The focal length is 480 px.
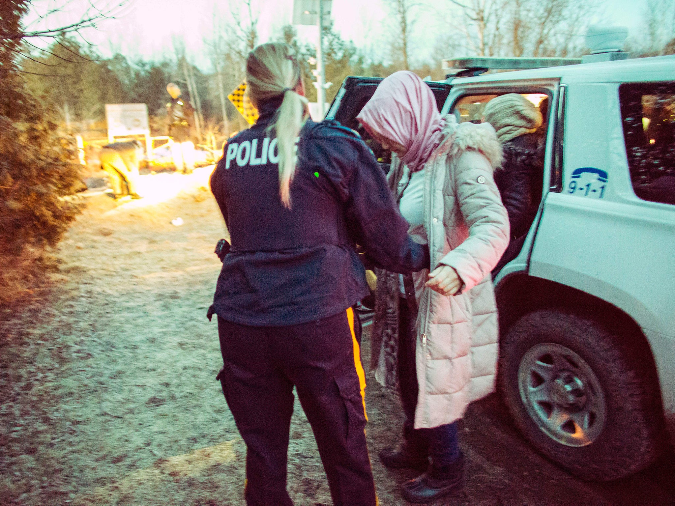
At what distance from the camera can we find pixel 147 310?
15.9ft

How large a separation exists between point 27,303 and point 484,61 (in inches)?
182

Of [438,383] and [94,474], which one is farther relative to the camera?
[94,474]

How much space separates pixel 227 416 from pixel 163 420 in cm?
39

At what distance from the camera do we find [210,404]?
10.7 ft

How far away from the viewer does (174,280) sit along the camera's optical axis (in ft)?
19.0

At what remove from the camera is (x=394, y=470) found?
2.60 metres

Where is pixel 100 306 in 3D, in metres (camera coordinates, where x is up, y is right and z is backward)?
(-0.53, -2.37, -4.82)

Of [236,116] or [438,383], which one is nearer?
[438,383]

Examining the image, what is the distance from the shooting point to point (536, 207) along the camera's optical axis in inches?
109

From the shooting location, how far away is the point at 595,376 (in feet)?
7.50

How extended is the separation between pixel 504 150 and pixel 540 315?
96 cm

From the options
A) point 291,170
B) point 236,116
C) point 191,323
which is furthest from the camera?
point 236,116

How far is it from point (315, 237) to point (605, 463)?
1.88 metres

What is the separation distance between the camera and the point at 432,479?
233 cm

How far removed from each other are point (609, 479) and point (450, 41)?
55.2 feet

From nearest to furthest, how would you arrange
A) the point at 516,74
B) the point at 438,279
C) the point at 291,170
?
the point at 291,170
the point at 438,279
the point at 516,74

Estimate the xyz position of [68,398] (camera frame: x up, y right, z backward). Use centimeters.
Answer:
(-98, -182, -326)

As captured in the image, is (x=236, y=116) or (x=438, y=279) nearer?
(x=438, y=279)

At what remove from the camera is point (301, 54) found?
2359 cm

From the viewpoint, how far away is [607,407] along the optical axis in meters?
2.23

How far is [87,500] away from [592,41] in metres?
4.06

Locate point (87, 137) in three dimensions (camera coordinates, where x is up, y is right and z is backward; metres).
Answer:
(4.85, -10.47, -20.23)
